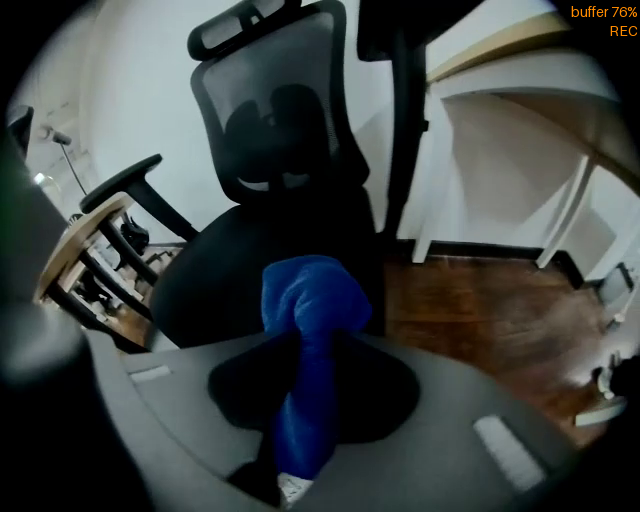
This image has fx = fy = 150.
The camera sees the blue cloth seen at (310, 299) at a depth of 10.4 cm.
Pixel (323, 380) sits 8.8 cm from the camera.
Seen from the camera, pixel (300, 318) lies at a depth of 10.1 cm.
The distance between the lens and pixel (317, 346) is 9.5 cm.
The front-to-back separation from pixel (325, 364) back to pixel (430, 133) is 24.1 cm.
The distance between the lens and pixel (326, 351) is 9.5 cm.
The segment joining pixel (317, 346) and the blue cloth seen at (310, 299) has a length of 3.4 cm.
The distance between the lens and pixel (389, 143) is 39.0 cm.
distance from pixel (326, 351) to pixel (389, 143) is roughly 55.2 cm
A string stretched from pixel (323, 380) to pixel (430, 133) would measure 62.3 cm.
